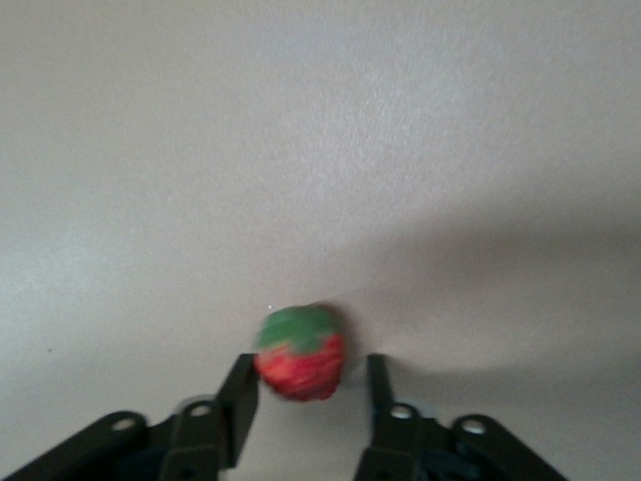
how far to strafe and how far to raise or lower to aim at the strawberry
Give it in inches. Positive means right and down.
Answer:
(-0.1, -0.9)
